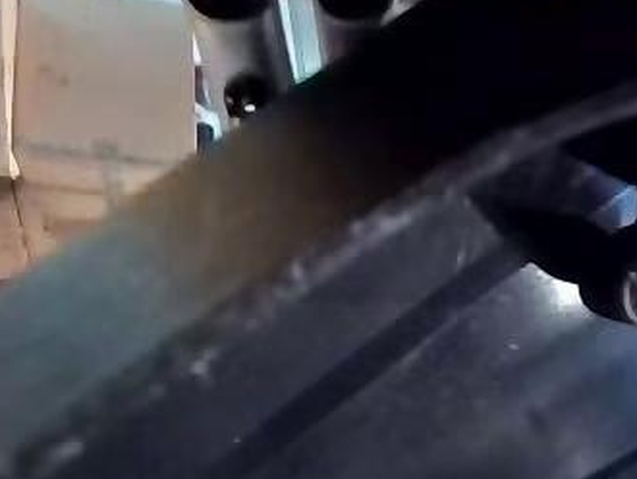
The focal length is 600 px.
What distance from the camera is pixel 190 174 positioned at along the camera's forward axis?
0.260 feet

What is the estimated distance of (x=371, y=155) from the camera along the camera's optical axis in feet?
0.207

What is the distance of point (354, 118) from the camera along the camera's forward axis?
0.230 feet

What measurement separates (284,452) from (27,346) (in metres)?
0.086

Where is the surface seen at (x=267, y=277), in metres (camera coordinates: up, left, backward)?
(-0.004, 0.004, -0.056)

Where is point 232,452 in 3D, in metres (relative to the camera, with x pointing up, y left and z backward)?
(-0.049, 0.020, -0.138)

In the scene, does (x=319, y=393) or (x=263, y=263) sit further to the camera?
(x=319, y=393)

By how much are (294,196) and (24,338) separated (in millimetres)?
31

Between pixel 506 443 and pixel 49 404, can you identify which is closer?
pixel 49 404

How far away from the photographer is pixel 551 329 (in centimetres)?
14.3

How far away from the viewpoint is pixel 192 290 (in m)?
0.059

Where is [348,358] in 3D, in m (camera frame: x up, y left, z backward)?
(-0.026, -0.006, -0.129)

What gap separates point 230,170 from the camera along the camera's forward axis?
0.075 m

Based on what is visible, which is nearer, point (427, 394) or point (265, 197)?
point (265, 197)

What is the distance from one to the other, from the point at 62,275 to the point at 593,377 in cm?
13.7

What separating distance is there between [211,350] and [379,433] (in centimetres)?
9.8

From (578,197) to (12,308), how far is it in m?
0.085

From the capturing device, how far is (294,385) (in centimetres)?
13.2

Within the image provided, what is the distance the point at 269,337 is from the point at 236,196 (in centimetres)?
5.3

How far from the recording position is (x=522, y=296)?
0.139m

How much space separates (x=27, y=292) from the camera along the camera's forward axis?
0.074m
